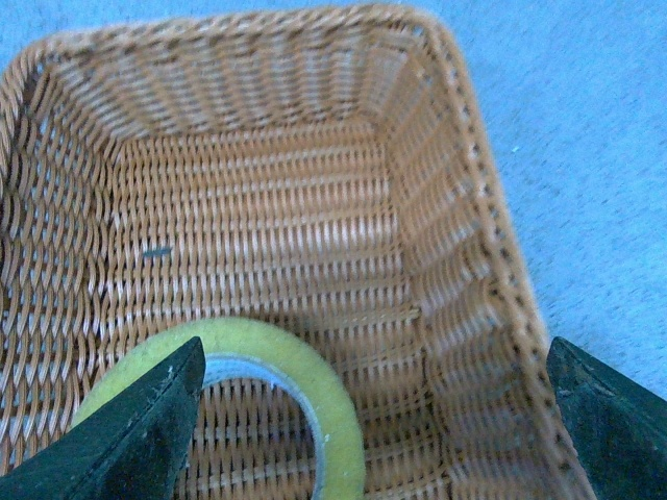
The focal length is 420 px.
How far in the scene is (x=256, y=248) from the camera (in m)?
0.232

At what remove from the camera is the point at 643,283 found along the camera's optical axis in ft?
0.796

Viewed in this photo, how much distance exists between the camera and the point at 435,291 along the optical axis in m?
0.209

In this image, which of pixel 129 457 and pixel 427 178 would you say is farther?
pixel 427 178

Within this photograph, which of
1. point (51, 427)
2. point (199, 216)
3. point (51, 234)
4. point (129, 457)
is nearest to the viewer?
point (129, 457)

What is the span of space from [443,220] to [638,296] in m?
0.133

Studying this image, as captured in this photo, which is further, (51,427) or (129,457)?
(51,427)

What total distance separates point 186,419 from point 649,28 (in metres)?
0.424

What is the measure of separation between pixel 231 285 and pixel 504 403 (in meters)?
0.144

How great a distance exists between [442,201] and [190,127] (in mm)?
164

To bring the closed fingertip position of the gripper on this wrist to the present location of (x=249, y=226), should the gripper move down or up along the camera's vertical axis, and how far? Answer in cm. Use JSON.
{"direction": "up", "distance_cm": 3.9}

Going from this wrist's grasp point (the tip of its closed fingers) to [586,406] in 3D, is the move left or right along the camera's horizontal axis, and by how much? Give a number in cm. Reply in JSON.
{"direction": "right", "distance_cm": 4.4}

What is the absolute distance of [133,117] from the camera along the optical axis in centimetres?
25.2

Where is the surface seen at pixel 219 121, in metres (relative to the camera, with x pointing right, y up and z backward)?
(-0.073, 0.085, -0.262)

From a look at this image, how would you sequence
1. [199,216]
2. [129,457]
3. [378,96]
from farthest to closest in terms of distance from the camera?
[378,96] > [199,216] > [129,457]

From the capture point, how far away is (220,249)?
23.2 centimetres

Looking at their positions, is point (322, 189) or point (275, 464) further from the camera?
point (322, 189)

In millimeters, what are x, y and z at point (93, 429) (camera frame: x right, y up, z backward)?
(-38, -28, -65)

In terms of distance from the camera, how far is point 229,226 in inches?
9.35

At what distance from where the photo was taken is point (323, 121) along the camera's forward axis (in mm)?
270

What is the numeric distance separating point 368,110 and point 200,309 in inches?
6.34

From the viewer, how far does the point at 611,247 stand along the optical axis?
251 millimetres

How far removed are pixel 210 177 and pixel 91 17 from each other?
196 mm

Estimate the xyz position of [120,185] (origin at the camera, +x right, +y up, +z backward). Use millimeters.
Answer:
(-128, 42, -248)

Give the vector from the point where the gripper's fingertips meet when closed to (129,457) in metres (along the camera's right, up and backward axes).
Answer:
(-0.041, -0.010, 0.034)

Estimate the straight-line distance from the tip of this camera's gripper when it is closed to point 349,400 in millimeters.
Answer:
65

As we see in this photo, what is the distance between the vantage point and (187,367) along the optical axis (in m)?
0.085
